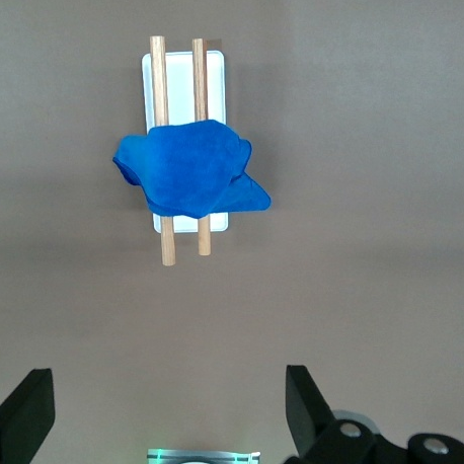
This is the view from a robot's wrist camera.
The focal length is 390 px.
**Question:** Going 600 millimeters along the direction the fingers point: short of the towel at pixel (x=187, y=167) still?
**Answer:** no

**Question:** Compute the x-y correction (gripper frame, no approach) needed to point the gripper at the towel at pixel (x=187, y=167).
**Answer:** 1 millimeter right; 100 millimeters up

